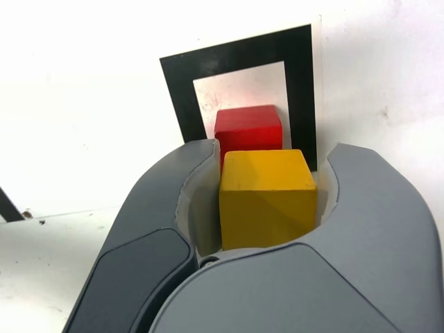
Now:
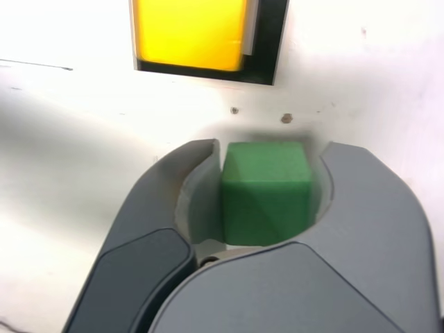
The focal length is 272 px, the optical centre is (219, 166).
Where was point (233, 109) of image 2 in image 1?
hidden
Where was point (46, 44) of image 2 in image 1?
[121, 191]
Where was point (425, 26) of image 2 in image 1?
[435, 97]
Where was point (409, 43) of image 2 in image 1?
[425, 112]
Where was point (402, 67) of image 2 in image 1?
[425, 130]
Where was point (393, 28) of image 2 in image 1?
[408, 106]
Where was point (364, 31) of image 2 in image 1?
[384, 114]
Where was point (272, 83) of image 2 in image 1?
[315, 170]
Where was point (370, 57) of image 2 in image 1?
[395, 130]
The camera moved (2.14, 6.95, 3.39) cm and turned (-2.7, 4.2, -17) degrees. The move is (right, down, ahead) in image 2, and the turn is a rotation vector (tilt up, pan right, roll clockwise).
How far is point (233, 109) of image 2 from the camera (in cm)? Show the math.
Match in image 1: hidden, so can't triangulate
Depth ≈ 19.9 cm
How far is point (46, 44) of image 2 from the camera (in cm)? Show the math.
Match in image 1: (121, 191)
Lens distortion: small
Without the rotation = (121, 191) rotated by (2.7, -4.2, 17) degrees = (97, 145)
Shift in y = 145 − 44 = 101 px
Pixels from centre = 145 − 166 = -21 px
Depth = (focal length × move down − pixels from centre × move ahead) ÷ shift = (272 × 6.95 − (-21) × 3.39) ÷ 101 = (1890.4 − (-71.19)) ÷ 101 = 1961.59 ÷ 101 = 19.4 cm
